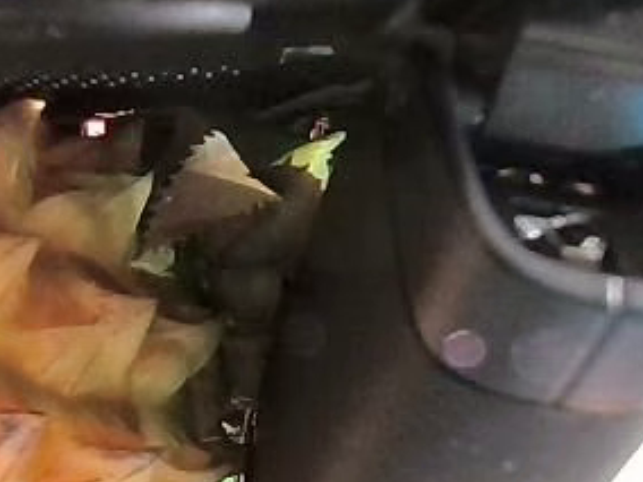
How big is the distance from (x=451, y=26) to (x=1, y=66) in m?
0.042

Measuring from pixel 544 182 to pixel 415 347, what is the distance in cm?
1.9

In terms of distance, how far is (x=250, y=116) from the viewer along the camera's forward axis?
0.087 meters

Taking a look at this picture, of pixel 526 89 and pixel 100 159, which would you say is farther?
pixel 100 159

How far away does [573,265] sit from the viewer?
0.169 ft

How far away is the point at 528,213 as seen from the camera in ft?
0.192

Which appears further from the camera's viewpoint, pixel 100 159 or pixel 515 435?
pixel 100 159

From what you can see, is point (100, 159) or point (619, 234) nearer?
point (619, 234)

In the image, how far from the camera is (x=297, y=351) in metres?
0.069

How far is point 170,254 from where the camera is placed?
0.084 meters

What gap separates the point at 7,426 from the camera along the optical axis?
61 mm

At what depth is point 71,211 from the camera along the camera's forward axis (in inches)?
2.75

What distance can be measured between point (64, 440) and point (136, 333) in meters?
0.013

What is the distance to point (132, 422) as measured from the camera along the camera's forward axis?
6.9 cm

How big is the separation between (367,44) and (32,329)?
41 mm

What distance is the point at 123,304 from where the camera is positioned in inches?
2.68

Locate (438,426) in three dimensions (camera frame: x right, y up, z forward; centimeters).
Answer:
(0.9, -1.5, 5.5)

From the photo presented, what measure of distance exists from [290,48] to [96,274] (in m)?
0.030

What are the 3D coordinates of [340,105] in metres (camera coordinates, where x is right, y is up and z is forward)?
(0.002, 0.015, 0.080)

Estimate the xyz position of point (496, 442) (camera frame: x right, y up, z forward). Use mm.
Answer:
(13, -16, 56)
